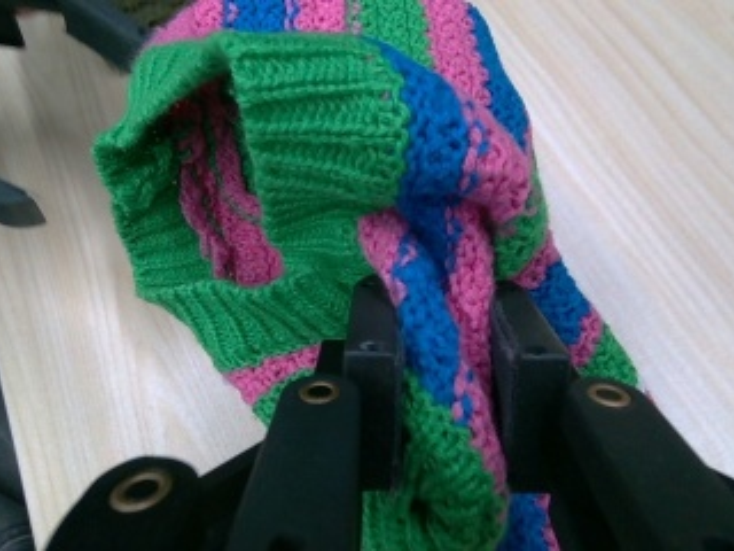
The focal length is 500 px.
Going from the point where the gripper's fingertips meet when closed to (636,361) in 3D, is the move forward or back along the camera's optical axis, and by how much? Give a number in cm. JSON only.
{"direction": "forward", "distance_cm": 9.5}

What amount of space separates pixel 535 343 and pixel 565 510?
24mm

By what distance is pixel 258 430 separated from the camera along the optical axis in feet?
0.717

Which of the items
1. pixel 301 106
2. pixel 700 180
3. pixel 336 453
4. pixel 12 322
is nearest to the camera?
pixel 336 453

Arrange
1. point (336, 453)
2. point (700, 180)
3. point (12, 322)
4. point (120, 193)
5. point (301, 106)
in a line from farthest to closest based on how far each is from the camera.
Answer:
1. point (12, 322)
2. point (700, 180)
3. point (120, 193)
4. point (301, 106)
5. point (336, 453)

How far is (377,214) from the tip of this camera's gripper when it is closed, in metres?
0.029

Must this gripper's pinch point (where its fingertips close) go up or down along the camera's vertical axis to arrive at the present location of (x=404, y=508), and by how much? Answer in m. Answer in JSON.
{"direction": "down", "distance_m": 0.033}

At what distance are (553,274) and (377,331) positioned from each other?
0.046m

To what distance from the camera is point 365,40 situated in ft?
0.274

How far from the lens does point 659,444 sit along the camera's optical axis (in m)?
0.058

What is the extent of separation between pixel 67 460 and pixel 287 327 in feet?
0.559

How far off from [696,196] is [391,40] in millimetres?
200

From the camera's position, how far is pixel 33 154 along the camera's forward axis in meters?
0.289

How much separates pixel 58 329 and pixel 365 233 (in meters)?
0.219

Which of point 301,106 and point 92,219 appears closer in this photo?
point 301,106

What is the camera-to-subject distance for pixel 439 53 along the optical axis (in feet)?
0.320

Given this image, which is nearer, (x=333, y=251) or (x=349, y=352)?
(x=349, y=352)

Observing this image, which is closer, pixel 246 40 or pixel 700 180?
pixel 246 40

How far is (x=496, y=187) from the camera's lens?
0.083 meters

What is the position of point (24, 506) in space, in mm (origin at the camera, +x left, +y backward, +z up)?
(211, -313, -142)

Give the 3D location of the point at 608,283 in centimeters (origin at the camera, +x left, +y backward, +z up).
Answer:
(-10.9, -22.0, -0.4)

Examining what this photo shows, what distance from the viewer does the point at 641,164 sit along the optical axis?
0.238 meters

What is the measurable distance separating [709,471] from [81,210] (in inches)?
11.61

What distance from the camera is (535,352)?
0.074m

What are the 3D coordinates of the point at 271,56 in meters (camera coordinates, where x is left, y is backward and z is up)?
(0.015, -0.081, 0.036)

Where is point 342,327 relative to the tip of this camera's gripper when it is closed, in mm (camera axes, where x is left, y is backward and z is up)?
(18, -5, -6)

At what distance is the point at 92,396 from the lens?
23.4 centimetres
